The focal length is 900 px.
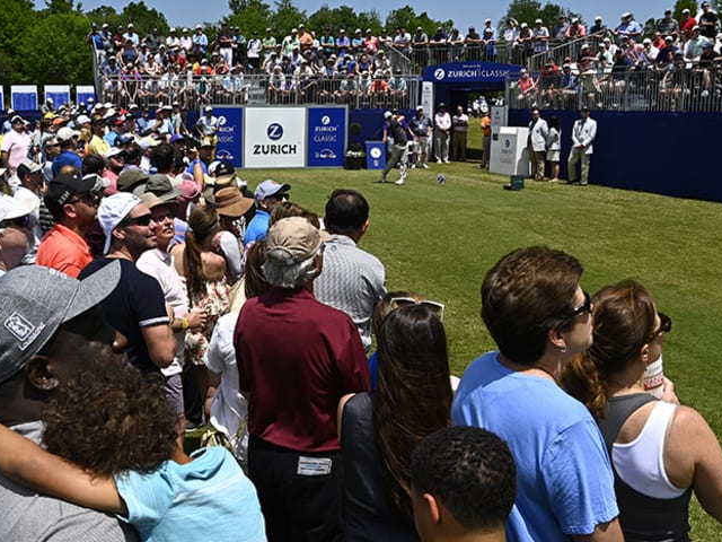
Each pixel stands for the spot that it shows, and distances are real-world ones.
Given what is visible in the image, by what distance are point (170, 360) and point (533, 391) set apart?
2.37 m

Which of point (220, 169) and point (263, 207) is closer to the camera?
point (263, 207)

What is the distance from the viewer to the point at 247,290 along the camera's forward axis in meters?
5.13

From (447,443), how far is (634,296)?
1.32 meters

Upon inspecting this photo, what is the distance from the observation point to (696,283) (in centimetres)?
1370

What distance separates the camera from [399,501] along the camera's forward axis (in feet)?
10.9

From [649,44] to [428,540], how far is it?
97.1 ft

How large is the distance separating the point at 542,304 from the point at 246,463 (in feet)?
7.76

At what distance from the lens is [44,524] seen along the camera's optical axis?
2.05m

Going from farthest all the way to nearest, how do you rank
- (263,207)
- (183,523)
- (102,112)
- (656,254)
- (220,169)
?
(102,112) > (656,254) > (220,169) > (263,207) > (183,523)

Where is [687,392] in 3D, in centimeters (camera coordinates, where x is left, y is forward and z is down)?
(-324, 889, 120)

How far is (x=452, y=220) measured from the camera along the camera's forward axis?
1838 cm

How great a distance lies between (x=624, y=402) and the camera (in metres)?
3.29

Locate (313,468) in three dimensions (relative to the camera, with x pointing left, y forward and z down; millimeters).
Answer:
(225, 4221, 924)

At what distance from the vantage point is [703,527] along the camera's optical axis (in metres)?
5.99

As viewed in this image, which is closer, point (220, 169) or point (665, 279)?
point (220, 169)

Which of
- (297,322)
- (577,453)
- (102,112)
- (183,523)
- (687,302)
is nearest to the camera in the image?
(183,523)

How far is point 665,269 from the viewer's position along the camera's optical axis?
14604 millimetres

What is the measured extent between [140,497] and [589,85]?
89.1 ft

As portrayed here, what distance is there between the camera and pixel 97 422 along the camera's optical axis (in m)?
2.17

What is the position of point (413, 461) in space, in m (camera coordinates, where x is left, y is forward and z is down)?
(-0.15, 2.57, 0.54)

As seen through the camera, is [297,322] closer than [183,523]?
No

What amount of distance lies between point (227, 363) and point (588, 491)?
9.11ft
